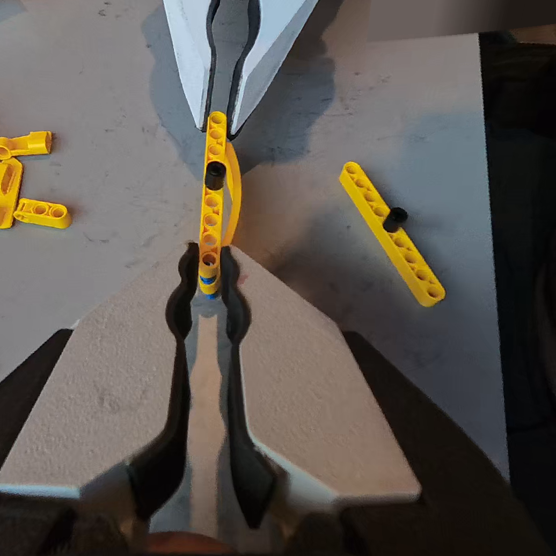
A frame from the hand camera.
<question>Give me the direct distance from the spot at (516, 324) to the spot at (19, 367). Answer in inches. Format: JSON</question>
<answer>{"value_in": 12}</answer>
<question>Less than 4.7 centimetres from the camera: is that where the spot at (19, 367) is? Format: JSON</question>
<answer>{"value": false}</answer>
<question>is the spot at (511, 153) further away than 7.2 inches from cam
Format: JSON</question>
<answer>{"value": true}</answer>
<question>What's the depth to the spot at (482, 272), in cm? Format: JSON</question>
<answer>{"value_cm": 20}</answer>
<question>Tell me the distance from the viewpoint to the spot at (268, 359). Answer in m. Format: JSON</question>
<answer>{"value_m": 0.09}</answer>
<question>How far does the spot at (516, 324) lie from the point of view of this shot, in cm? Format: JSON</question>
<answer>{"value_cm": 30}</answer>
